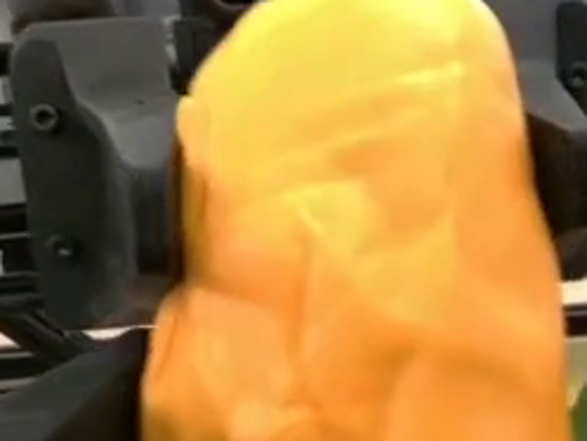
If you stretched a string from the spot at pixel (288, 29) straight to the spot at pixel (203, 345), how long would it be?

Around 38 mm.

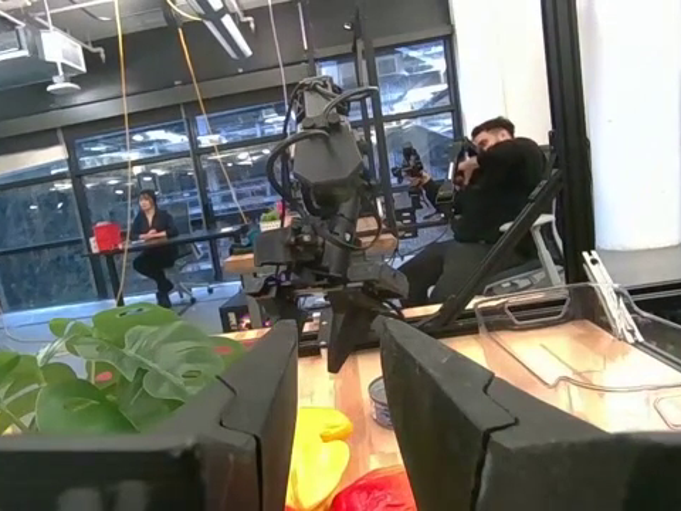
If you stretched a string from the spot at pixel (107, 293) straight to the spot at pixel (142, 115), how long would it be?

Around 1784 mm.

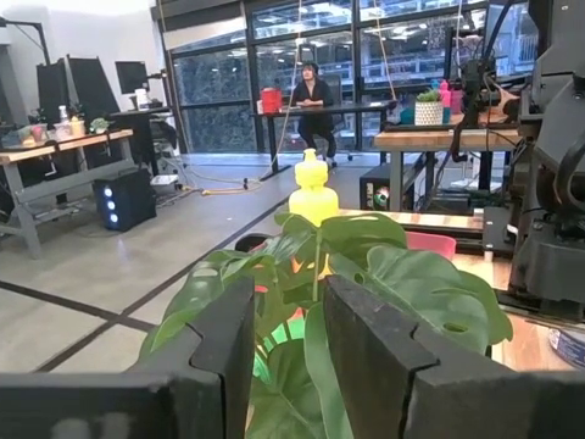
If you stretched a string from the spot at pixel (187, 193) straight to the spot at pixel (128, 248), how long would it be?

Around 1531 mm.

